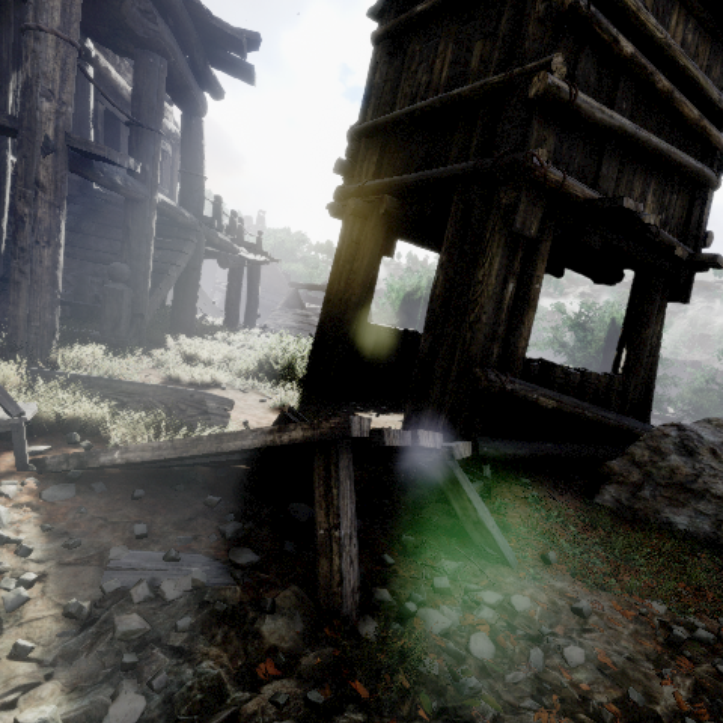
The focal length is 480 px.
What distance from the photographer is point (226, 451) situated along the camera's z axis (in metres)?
2.34

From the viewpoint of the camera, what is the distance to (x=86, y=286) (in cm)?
1021

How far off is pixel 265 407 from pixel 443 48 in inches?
189

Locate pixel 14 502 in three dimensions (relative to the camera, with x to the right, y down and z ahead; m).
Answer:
(-1.79, 0.74, 2.62)

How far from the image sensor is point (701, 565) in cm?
318

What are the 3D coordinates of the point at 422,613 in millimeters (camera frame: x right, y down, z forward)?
(290, 1176, 2173)

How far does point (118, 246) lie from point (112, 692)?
1173 centimetres

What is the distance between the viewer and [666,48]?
16.7 feet

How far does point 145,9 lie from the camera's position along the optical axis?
6.70 meters

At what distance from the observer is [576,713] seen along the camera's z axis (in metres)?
1.73

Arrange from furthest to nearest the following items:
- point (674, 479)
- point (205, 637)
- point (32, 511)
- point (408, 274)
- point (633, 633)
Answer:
point (408, 274) > point (674, 479) > point (32, 511) > point (633, 633) > point (205, 637)

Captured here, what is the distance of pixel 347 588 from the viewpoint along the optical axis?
2042mm

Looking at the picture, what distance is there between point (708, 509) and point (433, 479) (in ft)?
8.01

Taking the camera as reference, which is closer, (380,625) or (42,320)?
(380,625)

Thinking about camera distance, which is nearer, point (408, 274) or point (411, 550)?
point (411, 550)

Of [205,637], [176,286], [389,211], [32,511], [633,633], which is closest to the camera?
[205,637]

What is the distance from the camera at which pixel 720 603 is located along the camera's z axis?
276 cm

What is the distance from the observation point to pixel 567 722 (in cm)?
164

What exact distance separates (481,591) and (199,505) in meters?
1.68

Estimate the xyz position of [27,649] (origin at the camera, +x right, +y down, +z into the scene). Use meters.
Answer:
(-1.18, 1.03, 1.77)

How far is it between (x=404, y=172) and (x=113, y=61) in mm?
7995

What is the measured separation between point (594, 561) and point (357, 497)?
5.35ft

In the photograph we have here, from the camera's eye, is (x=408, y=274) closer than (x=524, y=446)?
No
